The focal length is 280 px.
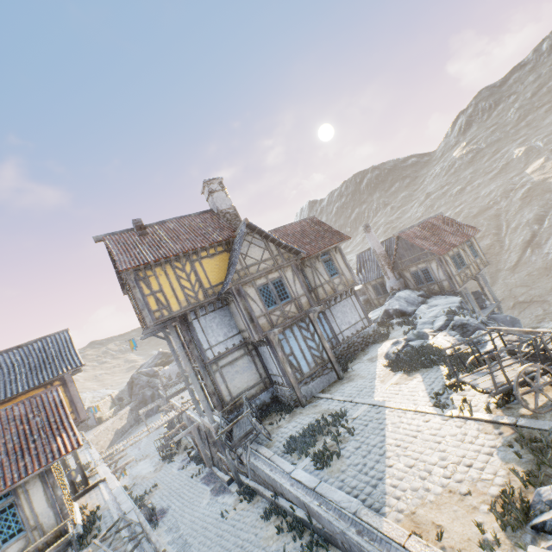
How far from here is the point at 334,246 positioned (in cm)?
1848

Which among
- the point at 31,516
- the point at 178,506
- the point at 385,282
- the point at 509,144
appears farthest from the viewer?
the point at 509,144

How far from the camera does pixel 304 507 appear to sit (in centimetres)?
771

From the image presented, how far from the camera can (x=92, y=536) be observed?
11.0 metres

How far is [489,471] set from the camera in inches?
238

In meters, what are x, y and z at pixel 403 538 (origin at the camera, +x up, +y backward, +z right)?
(-5.10, -5.36, 2.47)

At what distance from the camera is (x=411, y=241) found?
22469 mm

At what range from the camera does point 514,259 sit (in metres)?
39.6

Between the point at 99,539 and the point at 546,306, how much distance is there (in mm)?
42312

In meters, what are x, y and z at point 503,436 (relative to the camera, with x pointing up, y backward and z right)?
(-3.91, -6.71, 5.53)

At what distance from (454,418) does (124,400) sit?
188ft

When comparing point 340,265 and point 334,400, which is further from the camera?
point 340,265

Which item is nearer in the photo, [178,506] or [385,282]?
[178,506]

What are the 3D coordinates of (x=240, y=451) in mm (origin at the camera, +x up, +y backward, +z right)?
(-7750, -12188, -1581)

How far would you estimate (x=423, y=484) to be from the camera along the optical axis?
6.48m

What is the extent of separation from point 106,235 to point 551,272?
47.1 m

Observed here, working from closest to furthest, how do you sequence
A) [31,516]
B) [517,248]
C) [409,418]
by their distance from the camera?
[409,418] → [31,516] → [517,248]

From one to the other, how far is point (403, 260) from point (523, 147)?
64.9 meters

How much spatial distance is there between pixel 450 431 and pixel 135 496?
23.7m

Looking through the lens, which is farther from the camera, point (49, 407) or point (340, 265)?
point (340, 265)

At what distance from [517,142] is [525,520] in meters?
91.7

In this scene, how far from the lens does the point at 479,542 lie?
4.71 meters

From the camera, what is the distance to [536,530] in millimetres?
4637
